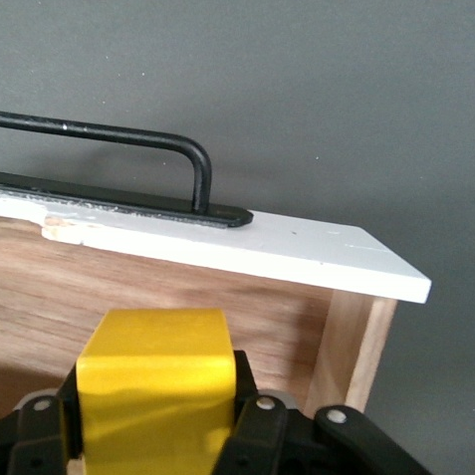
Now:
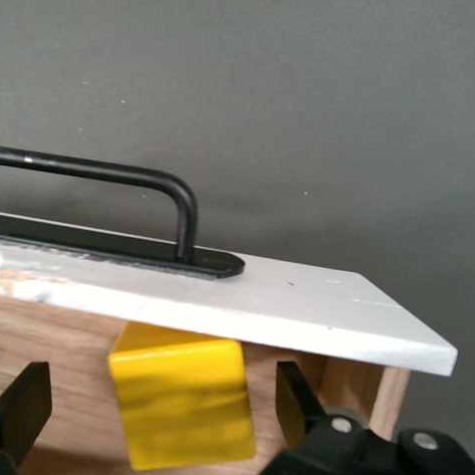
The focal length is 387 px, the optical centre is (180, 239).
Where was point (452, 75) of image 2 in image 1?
[465, 36]
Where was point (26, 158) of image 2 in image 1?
[63, 126]
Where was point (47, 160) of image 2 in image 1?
[81, 128]
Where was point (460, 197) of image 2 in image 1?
[469, 159]
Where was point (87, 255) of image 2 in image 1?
[116, 208]
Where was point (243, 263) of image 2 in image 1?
[252, 215]
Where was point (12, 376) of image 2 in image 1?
[53, 320]
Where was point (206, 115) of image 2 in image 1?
[221, 84]
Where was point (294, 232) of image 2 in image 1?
[306, 195]
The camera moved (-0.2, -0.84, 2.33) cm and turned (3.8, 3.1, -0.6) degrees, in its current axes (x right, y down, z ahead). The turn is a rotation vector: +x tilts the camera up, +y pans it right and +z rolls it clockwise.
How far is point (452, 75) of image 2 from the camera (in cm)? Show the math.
In image 1: (465, 36)
Lens distortion: small
Corrected for the turn = (465, 36) rotated by (-3.8, -3.1, 0.6) degrees = (428, 77)
Shift in x = 428 − 452 = -24 px
Pixels from centre = 428 − 180 = 248 px
Depth = (focal length × move right − pixels from centre × move ahead) ÷ shift = (387 × (-0.2) − 248 × 2.33) ÷ (-24) = (-77.4 − 577.84) ÷ (-24) = -655.24 ÷ (-24) = 27.3 cm
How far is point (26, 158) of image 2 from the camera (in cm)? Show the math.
In image 1: (63, 126)
Lens distortion: small
Corrected for the turn = (63, 126) rotated by (-3.8, -3.1, 0.6) degrees = (43, 150)
Shift in x = 43 − 26 = 17 px
Pixels from centre = 43 − 180 = -137 px
Depth = (focal length × move right − pixels from centre × move ahead) ÷ shift = (387 × (-0.2) − (-137) × 2.33) ÷ 17 = (-77.4 − (-319.21)) ÷ 17 = 241.81 ÷ 17 = 14.2 cm
